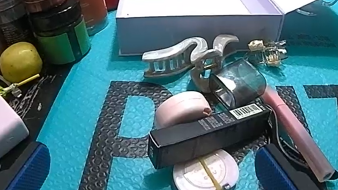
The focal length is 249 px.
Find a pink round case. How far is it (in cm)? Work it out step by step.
Pixel: (181, 107)
Endpoints: (154, 117), (206, 100)
Span in the image = √((206 − 154)² + (117 − 100)²) = 55 px
Real span ≈ 4.6 cm
Depth = focal length × real span ÷ span in the image = 249 × 4.6 ÷ 55 = 20.8 cm
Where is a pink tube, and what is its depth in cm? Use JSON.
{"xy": [299, 133], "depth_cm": 18.8}
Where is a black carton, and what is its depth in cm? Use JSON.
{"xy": [209, 136], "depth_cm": 19.0}
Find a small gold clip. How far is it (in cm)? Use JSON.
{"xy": [269, 51], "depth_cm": 28.7}
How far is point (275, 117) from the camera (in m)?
0.215
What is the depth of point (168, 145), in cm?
17.5
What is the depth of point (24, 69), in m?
0.285
